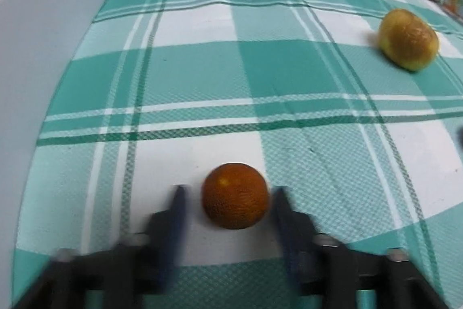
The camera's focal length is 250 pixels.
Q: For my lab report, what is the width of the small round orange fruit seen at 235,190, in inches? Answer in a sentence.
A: The real width of the small round orange fruit seen at 235,190 is roughly 1.2 in.
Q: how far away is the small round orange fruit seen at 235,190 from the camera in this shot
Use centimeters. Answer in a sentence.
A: In this image, the depth of the small round orange fruit seen at 235,190 is roughly 10.4 cm.
